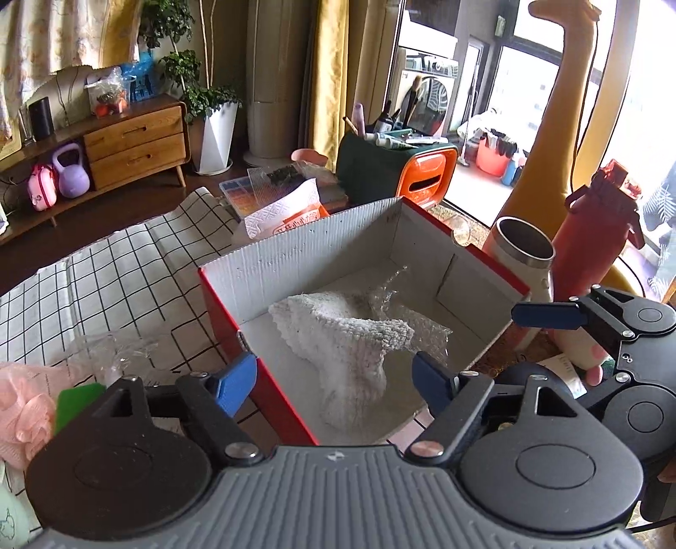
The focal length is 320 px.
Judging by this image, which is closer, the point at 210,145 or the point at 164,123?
the point at 164,123

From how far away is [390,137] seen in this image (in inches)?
18.81

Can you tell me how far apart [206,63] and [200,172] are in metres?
0.629

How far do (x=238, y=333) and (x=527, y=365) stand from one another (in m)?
0.329

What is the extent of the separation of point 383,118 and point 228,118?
1319 mm

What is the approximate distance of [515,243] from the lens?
1.224 feet

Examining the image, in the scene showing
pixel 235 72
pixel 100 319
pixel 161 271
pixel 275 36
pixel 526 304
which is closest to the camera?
pixel 526 304

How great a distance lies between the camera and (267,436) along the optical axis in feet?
0.901

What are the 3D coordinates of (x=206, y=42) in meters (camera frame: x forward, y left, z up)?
(1.186, 0.656, 1.220)

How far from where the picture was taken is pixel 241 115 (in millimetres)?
1623

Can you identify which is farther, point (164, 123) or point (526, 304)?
point (164, 123)

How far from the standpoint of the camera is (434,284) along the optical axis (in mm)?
417

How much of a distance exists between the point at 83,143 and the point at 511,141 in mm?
2839

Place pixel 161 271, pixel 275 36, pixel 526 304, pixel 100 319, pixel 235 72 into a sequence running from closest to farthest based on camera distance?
pixel 526 304 → pixel 100 319 → pixel 161 271 → pixel 275 36 → pixel 235 72

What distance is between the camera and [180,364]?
0.317 m

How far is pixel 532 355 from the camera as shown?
0.357 metres

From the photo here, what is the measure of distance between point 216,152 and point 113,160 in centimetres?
57.8

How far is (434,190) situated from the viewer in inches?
22.42

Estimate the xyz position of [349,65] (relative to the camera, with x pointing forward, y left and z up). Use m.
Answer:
(1.358, -0.078, 1.107)

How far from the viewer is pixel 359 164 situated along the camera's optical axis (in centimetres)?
49.8

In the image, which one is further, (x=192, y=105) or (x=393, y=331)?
(x=192, y=105)

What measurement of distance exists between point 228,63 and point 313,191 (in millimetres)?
1531

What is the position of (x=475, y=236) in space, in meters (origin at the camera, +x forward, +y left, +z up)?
(0.564, -0.271, 0.084)
